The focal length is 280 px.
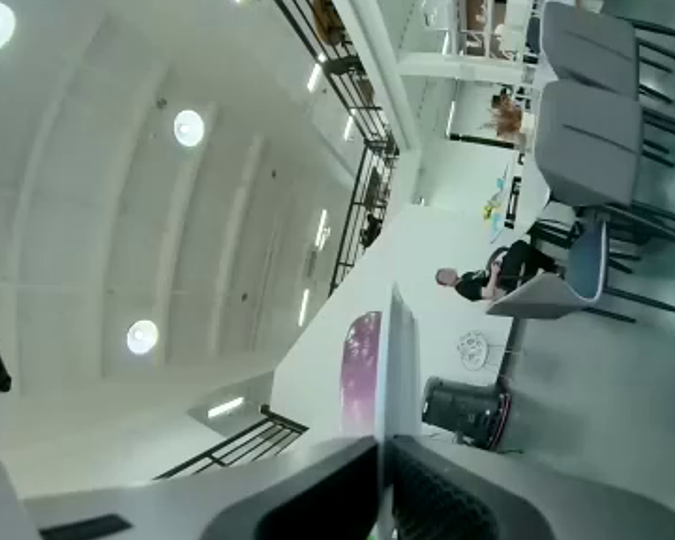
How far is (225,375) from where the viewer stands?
6635mm

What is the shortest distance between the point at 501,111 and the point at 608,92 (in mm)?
597

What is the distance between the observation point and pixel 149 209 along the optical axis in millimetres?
5179

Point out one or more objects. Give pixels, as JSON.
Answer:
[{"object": "eggplant", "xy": [360, 370]}]

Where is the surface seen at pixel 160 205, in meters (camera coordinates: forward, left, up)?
(5.372, 3.544, 1.331)

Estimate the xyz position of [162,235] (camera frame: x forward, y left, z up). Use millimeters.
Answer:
(5535, 3586, 758)

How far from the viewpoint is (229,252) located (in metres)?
6.988

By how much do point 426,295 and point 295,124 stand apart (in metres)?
5.898

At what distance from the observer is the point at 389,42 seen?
10.939ft

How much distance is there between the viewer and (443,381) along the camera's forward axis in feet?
11.944

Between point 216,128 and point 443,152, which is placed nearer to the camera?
point 216,128

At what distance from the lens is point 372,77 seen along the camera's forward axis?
410.6 cm

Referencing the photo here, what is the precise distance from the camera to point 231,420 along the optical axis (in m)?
6.507

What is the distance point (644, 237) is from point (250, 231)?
24.707 feet

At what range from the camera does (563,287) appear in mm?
886

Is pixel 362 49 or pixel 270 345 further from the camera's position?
pixel 270 345

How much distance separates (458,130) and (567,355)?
804.3cm
